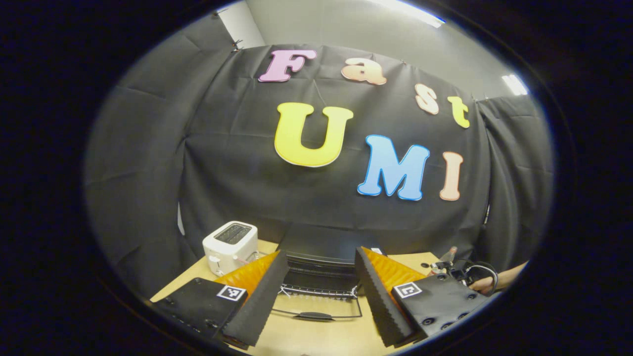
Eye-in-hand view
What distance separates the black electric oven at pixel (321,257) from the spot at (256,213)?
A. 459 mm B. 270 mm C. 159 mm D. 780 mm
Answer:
A
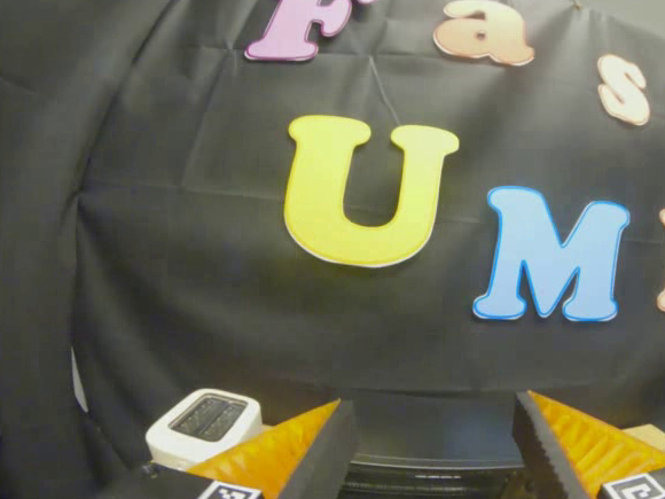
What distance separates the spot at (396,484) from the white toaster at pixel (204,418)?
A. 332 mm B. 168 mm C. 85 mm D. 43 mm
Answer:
A
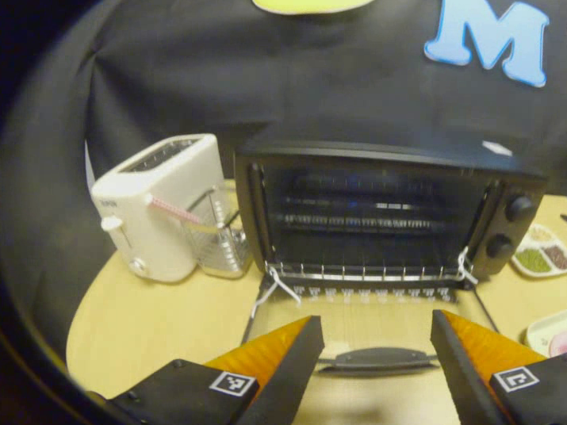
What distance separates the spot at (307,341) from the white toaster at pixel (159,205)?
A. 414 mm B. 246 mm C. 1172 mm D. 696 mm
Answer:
B
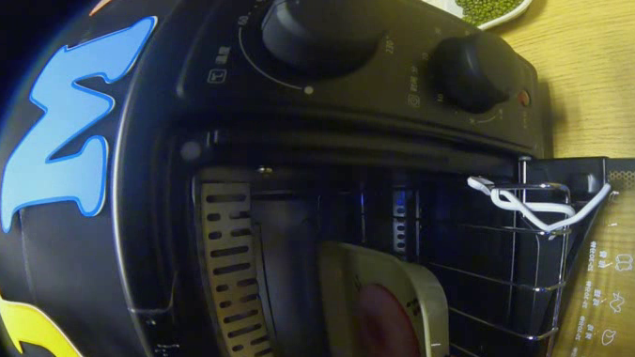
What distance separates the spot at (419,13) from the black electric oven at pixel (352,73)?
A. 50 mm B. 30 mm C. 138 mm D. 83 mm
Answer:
A
